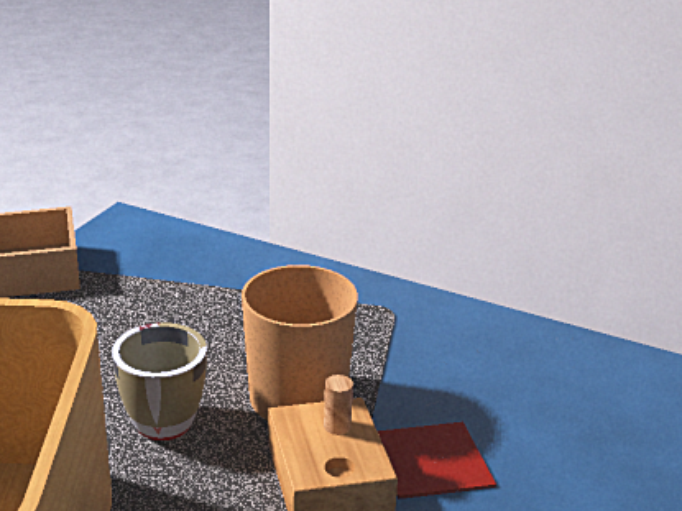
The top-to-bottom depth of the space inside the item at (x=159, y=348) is 0.050 m.
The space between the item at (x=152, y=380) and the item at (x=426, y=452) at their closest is 0.103 m.
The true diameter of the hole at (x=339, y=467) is 0.016 m.
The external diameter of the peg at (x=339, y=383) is 0.015 m.
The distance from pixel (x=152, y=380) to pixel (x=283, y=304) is 0.110 m.
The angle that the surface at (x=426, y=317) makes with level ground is 0 degrees.
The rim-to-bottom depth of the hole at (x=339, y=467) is 0.007 m.
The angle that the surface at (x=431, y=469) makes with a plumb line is 90 degrees.
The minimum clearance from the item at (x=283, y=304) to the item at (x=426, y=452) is 0.025 m.
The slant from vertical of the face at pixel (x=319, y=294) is 3 degrees.
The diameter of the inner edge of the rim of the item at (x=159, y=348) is 0.047 m.
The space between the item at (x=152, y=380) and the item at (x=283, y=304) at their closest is 0.025 m.
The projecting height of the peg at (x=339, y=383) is 0.029 m.
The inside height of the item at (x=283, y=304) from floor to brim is 0.069 m.
